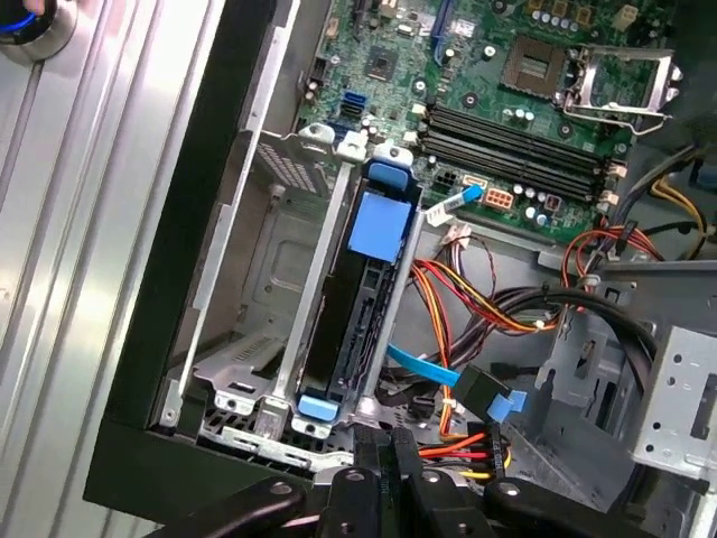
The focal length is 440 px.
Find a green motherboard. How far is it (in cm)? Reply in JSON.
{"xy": [382, 53], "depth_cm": 33.5}
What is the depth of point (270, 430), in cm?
19.6
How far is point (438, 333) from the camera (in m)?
0.283
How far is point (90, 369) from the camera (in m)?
0.356
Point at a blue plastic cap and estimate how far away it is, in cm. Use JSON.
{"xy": [315, 408], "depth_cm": 19.2}
